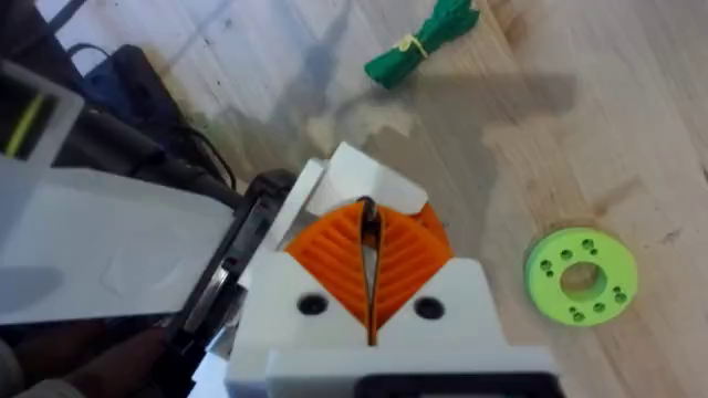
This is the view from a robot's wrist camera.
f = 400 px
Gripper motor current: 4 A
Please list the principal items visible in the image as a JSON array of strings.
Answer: ["white gripper with orange ribbed fingers", "lime green disc with a central hole", "green bundle tied with a yellow band", "black cable"]
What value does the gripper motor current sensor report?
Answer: The gripper motor current sensor reports 4 A.
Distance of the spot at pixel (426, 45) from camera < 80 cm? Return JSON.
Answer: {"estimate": true}
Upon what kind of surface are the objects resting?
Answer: The objects are resting on a light wooden surface.
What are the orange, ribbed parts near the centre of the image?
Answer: Gripper fingers
